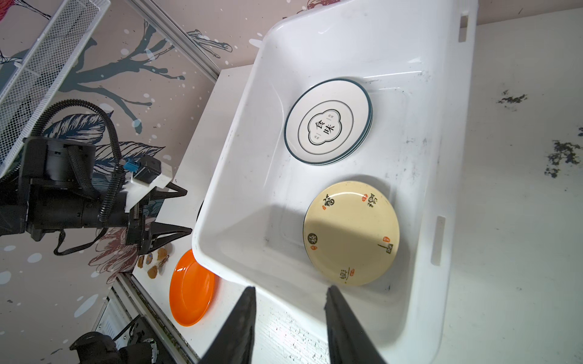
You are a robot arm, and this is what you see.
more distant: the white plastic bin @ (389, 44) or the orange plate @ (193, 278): the orange plate
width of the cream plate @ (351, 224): 5.9 inches
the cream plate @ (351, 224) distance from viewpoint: 13.2 inches
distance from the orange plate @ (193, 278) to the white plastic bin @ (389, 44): 23.9 inches
